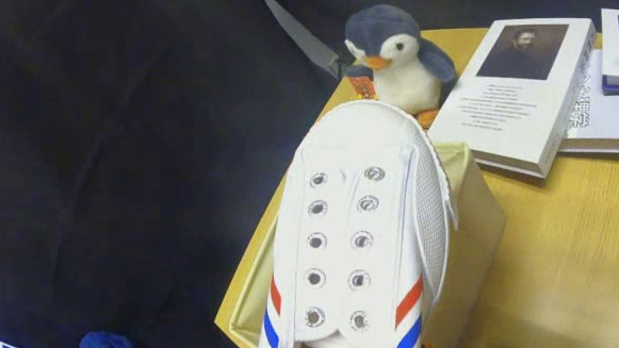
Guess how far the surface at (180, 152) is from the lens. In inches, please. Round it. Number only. 39
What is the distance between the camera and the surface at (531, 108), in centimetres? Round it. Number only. 34
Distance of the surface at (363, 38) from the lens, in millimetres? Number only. 435
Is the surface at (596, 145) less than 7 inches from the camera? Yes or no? No.
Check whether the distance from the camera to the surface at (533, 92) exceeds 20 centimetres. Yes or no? Yes.
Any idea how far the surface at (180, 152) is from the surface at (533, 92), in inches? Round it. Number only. 36
